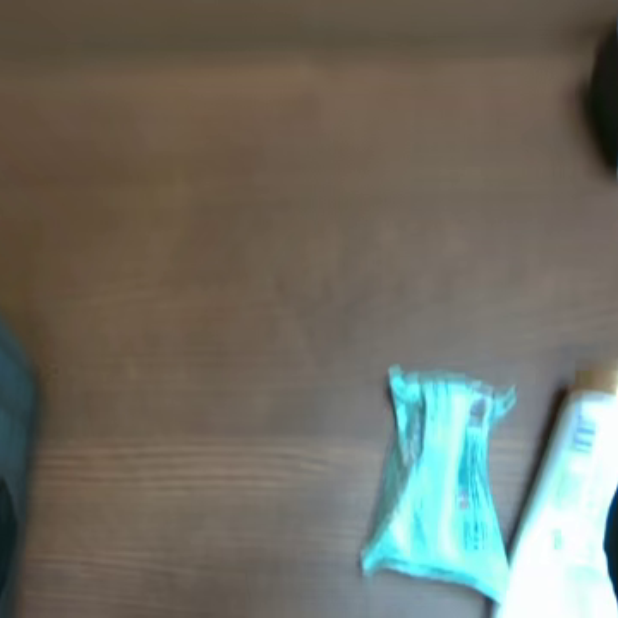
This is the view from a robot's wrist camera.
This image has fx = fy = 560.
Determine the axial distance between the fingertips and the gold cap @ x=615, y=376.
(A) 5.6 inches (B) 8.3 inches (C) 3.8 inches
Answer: B
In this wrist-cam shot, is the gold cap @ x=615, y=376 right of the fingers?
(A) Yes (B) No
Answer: A
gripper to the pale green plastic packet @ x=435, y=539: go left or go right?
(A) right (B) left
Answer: A
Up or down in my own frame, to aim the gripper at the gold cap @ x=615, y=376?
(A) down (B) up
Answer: A
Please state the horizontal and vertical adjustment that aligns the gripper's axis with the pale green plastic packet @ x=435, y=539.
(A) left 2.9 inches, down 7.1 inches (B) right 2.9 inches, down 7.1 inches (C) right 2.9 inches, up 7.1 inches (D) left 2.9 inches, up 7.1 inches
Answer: B
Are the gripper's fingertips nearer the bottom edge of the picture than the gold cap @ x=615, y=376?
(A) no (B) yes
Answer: B
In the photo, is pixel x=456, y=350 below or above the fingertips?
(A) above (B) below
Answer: A
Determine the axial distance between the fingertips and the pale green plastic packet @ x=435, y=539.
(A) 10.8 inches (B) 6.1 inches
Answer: B
